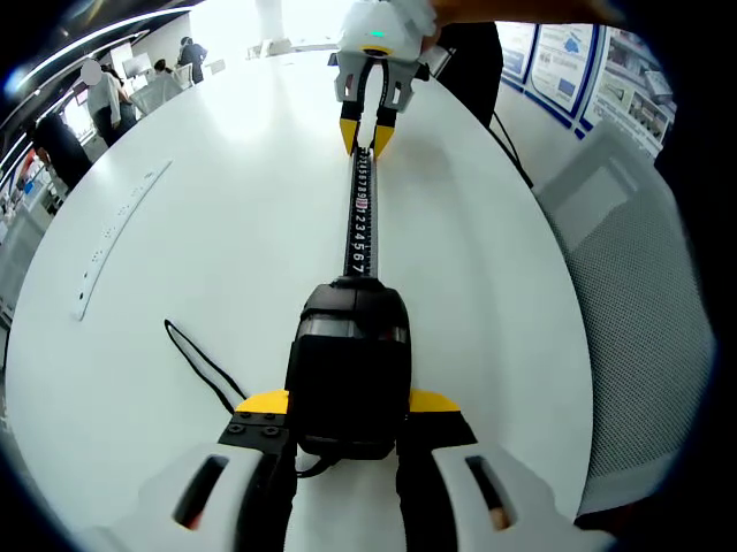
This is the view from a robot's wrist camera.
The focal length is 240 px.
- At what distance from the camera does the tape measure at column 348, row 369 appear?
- The camera is 0.085 m from the tape measure at column 348, row 369.
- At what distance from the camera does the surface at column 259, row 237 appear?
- The camera is 0.200 m from the surface at column 259, row 237.
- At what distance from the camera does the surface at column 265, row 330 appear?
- The camera is 0.158 m from the surface at column 265, row 330.
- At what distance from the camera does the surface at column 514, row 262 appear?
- The camera is 0.184 m from the surface at column 514, row 262.
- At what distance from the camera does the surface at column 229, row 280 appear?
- The camera is 0.179 m from the surface at column 229, row 280.
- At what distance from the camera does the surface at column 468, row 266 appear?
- The camera is 0.182 m from the surface at column 468, row 266.
